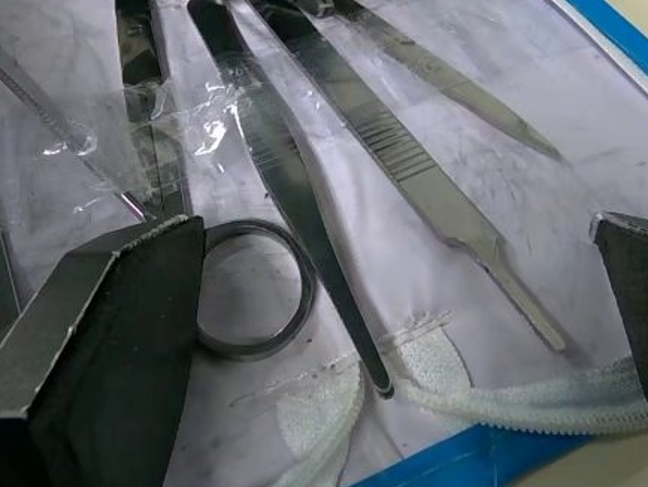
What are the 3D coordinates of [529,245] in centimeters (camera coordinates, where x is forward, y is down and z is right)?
(10.3, 0.0, 3.6)

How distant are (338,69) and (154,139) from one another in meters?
0.044

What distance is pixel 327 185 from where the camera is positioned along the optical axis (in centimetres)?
11.4

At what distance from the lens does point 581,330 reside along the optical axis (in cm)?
9.4

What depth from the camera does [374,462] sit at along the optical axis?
0.086 metres

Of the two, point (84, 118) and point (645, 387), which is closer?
point (645, 387)

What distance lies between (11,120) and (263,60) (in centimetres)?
5.8

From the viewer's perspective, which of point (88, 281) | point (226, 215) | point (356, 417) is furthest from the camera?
point (226, 215)

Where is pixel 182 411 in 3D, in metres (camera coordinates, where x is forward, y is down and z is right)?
(0.091, 0.025, -0.022)

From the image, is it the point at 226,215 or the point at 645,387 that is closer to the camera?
the point at 645,387

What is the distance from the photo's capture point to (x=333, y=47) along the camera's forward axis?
13.7cm

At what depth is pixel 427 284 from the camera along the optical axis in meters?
0.100

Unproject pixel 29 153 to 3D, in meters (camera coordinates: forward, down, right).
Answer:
(0.121, -0.019, -0.062)

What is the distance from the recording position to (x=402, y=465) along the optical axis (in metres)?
0.085

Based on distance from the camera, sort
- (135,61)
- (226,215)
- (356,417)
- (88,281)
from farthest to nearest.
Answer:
(135,61) → (226,215) → (356,417) → (88,281)

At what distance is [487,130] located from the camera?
0.389 feet

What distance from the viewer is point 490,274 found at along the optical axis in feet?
0.330

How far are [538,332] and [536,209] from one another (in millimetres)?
25

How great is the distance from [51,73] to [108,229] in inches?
1.98

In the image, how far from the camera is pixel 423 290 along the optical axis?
100 millimetres

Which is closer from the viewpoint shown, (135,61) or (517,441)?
(517,441)

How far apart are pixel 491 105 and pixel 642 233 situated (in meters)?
0.043

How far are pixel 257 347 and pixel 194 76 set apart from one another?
70 mm
